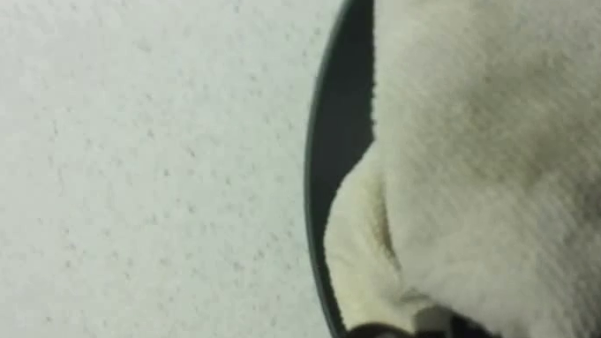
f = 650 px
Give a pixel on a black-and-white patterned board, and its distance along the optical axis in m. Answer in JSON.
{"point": null, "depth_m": null}
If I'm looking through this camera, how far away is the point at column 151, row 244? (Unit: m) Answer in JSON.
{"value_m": 0.295}
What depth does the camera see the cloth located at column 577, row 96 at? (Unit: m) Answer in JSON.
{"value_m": 0.123}
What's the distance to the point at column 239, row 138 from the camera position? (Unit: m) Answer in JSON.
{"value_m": 0.262}
